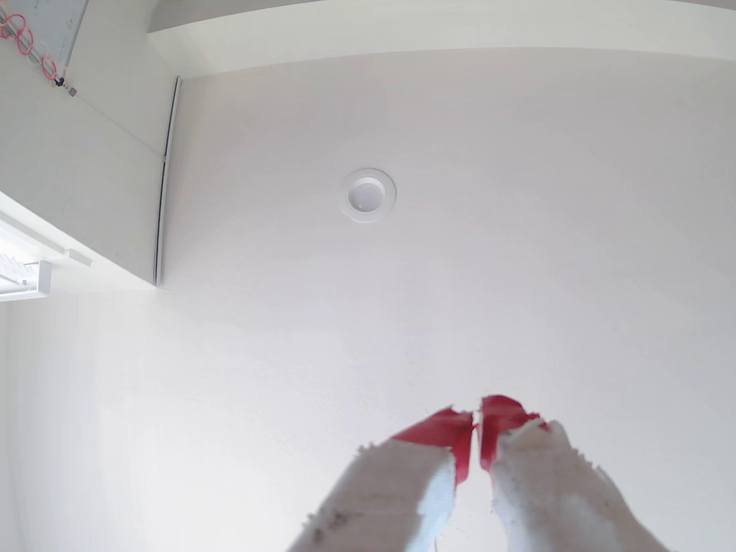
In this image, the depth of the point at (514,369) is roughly 20.8 in.
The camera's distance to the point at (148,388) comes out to 23.3 in.
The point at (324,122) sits 24.1 in from the camera.
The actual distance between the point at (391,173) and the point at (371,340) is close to 6.2 in.
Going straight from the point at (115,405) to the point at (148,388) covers 1.9 in.
